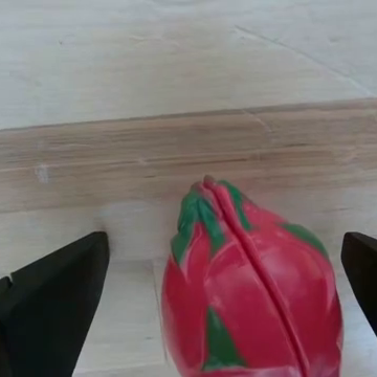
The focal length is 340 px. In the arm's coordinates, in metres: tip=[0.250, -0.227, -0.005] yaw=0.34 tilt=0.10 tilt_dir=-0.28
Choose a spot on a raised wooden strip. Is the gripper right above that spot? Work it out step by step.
Raised wooden strip: pixel (173, 157)
Where the gripper would land: (228, 251)
Error right in the image ≈ -0.016 m
Error up in the image ≈ 0.030 m
Image right, in the arm's axes = (cos(yaw), sin(yaw)) = (cos(0.34), sin(0.34)) = (0.943, 0.333)
Image up, in the arm's axes = (-sin(yaw), cos(yaw)) = (-0.333, 0.943)
Move = error right × image right + error up × image up = -0.016 × (0.943, 0.333) + 0.030 × (-0.333, 0.943) = (-0.025, 0.023) m
Goal = tip + move = (0.250, -0.227) + (-0.025, 0.023) = (0.225, -0.204) m
Distance to move = √((-0.025)² + 0.023²) = 0.034 m
Lined up (within 0.02 m)? 0.034 ≥ 0.02, so no
